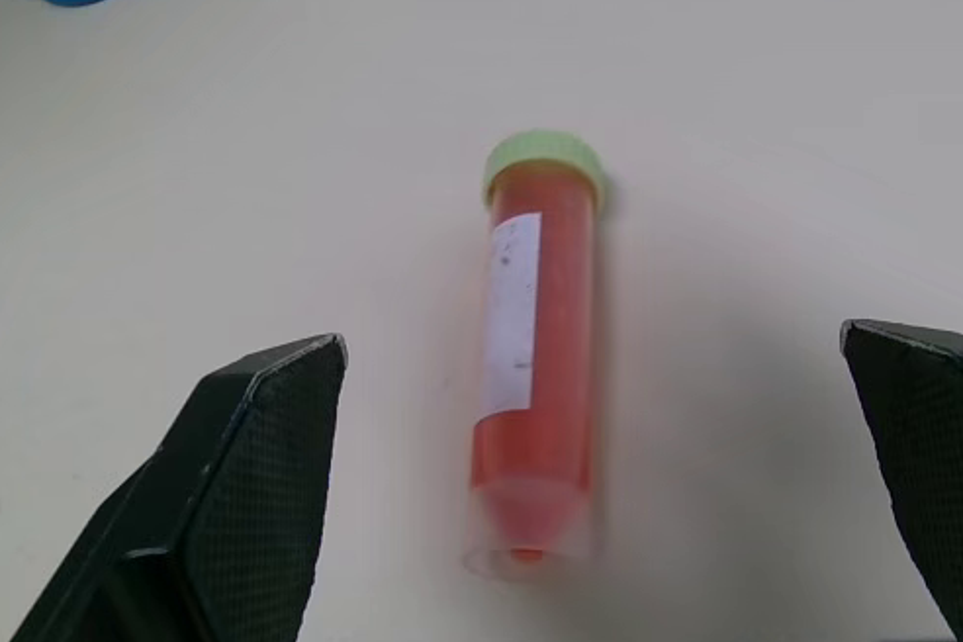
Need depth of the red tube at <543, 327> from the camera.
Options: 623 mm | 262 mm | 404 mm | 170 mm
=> 170 mm
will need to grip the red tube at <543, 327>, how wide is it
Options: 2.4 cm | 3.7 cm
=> 2.4 cm
